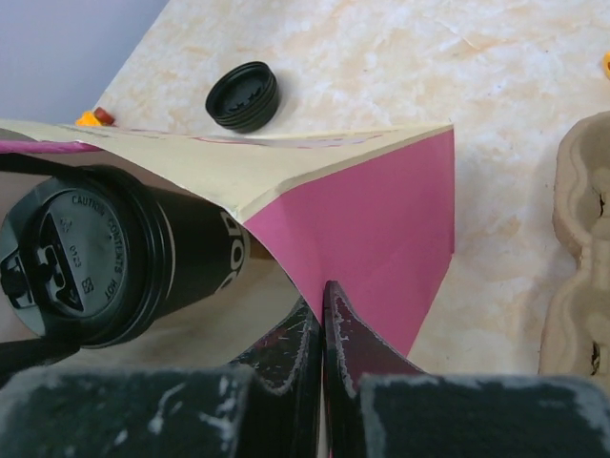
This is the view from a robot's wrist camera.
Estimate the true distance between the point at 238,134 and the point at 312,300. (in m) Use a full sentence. Measured in 3D, the distance from the point at 238,134 to the point at 312,300 is 0.436 m.
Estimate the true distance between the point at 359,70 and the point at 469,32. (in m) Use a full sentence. Measured in 3D, the distance from the point at 359,70 to the point at 469,32 is 0.125 m.
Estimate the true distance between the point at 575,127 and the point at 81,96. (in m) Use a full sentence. Measured in 3D, the distance from the point at 575,127 to the point at 81,96 is 0.767 m.
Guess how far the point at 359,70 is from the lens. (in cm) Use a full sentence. The distance between the lens and the point at 359,70 is 47.7 cm.
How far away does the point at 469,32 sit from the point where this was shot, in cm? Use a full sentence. The estimated depth of the point at 469,32 from the camera is 42.8 cm.
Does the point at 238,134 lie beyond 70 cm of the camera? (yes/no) no
